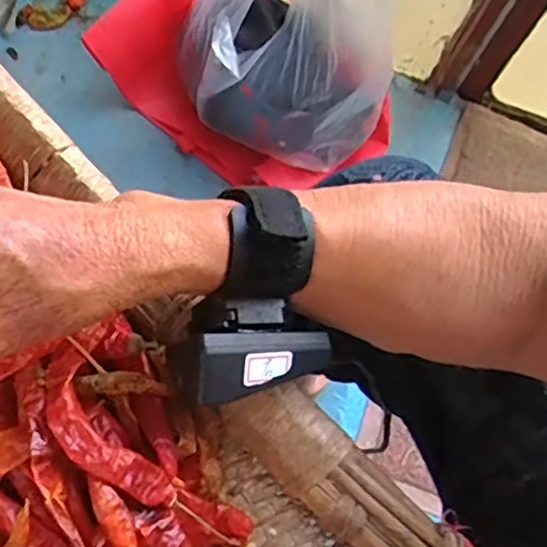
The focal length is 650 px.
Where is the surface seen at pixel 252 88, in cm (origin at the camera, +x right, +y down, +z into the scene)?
(-2.7, -21.1, 74.2)

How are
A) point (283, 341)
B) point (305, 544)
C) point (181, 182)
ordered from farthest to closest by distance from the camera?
point (181, 182), point (305, 544), point (283, 341)

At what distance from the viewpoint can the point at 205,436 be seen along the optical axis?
31.2 centimetres

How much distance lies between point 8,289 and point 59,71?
0.83 metres

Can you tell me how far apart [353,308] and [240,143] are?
2.041 feet

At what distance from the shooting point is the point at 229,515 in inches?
12.08

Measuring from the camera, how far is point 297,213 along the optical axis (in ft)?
0.86

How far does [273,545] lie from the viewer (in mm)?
312

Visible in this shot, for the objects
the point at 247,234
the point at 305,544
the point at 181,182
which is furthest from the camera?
the point at 181,182

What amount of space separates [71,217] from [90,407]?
0.10 metres

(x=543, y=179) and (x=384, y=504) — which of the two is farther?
(x=543, y=179)

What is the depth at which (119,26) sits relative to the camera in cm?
86.1

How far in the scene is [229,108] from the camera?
0.84 meters

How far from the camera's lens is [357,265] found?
27.5cm

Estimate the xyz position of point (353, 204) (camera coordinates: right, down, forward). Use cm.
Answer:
(3.2, -2.9, 28.4)

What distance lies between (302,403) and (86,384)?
4.04 inches

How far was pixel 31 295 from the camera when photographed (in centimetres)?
22.0

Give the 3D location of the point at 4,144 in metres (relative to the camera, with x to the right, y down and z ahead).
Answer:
(-0.145, -0.070, 0.330)

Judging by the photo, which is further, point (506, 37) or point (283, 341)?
point (506, 37)

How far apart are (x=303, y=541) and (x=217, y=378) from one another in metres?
0.10

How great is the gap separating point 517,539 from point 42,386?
284mm

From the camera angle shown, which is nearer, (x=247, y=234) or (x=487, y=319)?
(x=247, y=234)

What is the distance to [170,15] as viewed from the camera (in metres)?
0.91
